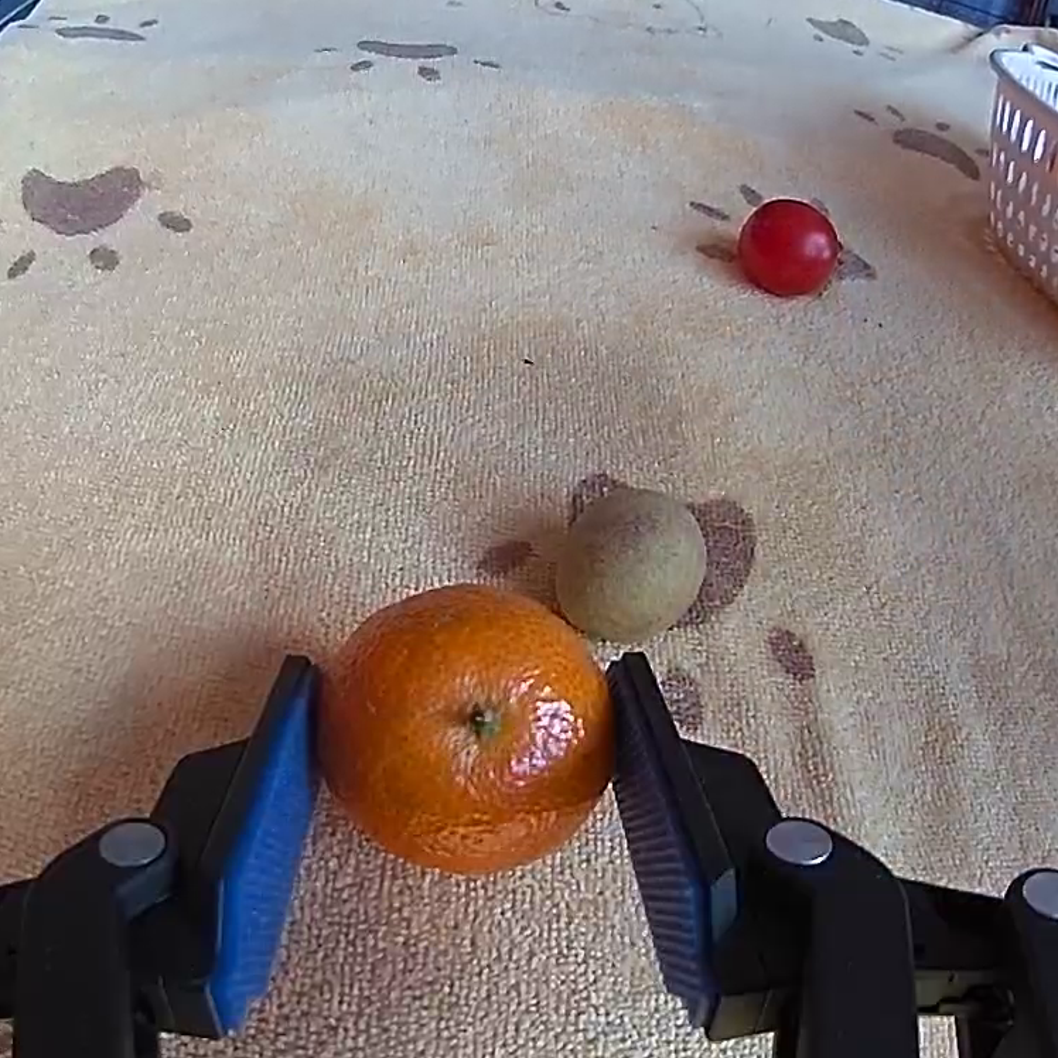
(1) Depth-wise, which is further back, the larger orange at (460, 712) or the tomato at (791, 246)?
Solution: the tomato
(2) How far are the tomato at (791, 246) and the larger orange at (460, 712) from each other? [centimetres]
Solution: ~19.0 centimetres
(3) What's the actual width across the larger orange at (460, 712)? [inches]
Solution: ~1.5 inches
